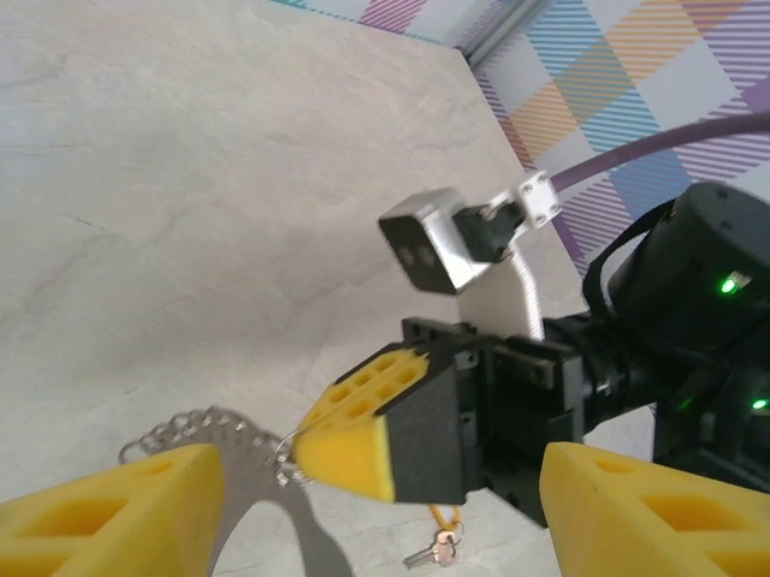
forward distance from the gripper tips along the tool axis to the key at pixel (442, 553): 16.6 centimetres.
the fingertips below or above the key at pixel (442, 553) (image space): Above.
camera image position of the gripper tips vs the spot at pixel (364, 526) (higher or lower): Higher.
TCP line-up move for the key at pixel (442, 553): Right: 4.8 centimetres / down: 26.6 centimetres.
